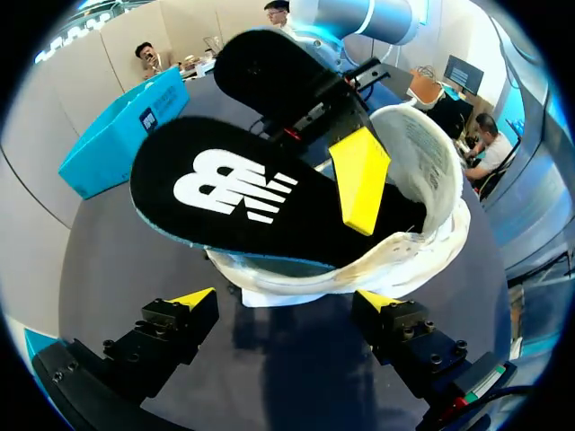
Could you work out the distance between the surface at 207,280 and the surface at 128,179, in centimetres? 31.8
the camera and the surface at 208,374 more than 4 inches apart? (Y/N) Y
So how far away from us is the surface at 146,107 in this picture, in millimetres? 279
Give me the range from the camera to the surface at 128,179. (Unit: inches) 11.9
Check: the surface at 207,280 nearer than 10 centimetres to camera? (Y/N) N
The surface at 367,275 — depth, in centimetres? 10.6
